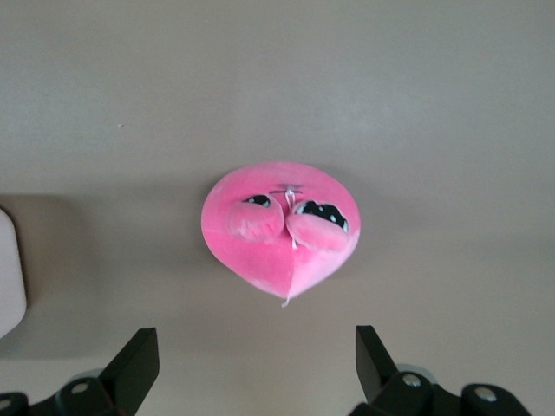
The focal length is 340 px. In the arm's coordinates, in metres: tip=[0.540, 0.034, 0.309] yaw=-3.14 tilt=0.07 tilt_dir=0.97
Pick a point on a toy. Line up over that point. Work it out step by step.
Toy: pixel (280, 221)
Where the gripper would land: (272, 244)
Gap right in the image ≈ 0.008 m
Gap up in the image ≈ 0.027 m
Image right, in the arm's axes = (cos(yaw), sin(yaw)) = (cos(-3.14), sin(-3.14)) = (-1.000, -0.002)
Image up, in the arm's axes = (-sin(yaw), cos(yaw)) = (0.002, -1.000)
Move = gap right × image right + gap up × image up = 0.008 × (-1.000, -0.002) + 0.027 × (0.002, -1.000) = (-0.008, -0.027) m
Target = tip + move = (0.540, 0.034) + (-0.008, -0.027) = (0.532, 0.007) m
Length of the move = √((-0.008)² + (-0.027)²) = 0.028 m
Already lined up (within 0.02 m)? 0.028 ≥ 0.02, so no
